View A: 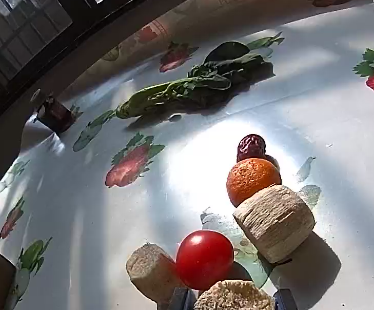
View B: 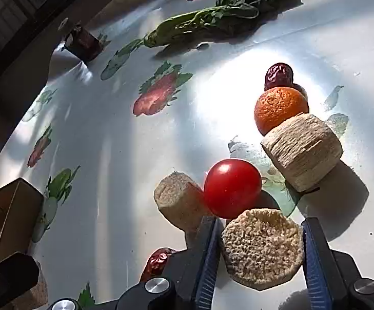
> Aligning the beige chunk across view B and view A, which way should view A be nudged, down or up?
up
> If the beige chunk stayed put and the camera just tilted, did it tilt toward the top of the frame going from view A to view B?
no
